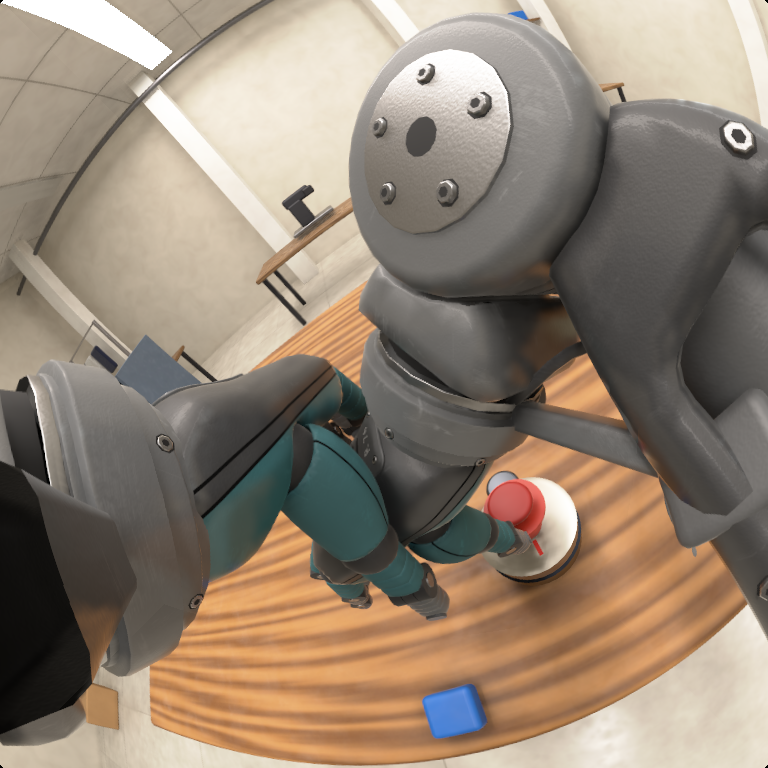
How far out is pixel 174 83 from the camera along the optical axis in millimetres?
2508

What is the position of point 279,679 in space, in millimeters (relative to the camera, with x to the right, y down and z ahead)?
(-167, 471, 349)

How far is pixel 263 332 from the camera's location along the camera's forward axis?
4150mm

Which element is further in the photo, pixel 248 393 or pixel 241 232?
pixel 241 232

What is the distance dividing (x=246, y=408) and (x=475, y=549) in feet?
0.384

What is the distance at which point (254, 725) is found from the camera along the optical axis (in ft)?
0.965

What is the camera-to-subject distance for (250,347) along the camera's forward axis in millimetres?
4085

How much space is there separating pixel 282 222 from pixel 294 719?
517.4 cm

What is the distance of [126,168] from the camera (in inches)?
119.70

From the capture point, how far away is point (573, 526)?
0.248 metres

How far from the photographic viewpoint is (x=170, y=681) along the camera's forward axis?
1.367 feet

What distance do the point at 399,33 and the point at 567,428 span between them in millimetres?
5209

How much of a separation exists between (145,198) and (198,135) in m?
1.438

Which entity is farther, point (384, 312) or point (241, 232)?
point (241, 232)

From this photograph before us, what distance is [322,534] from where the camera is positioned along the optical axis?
89 mm

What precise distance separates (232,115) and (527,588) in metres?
5.426

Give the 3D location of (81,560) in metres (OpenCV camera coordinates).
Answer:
(-0.019, 0.011, 0.012)

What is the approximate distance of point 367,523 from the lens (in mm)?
93

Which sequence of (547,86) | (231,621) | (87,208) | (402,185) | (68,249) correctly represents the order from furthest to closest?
(68,249) → (87,208) → (231,621) → (402,185) → (547,86)

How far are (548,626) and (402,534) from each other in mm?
302

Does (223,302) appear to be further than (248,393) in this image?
Yes

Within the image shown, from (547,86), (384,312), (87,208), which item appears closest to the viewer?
(547,86)

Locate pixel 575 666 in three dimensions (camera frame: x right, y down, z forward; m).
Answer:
(0.198, 0.292, 0.203)
